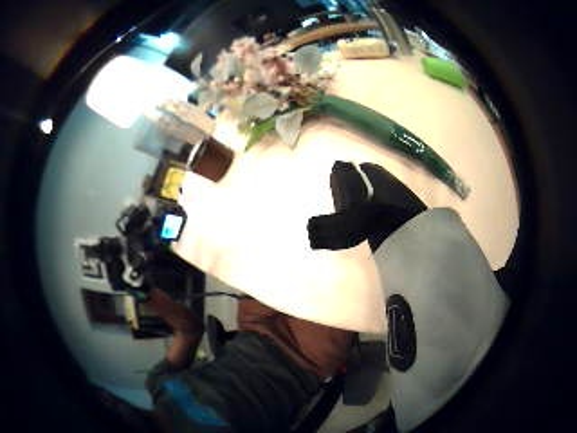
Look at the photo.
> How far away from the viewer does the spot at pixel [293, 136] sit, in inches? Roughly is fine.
It's about 10 inches away.
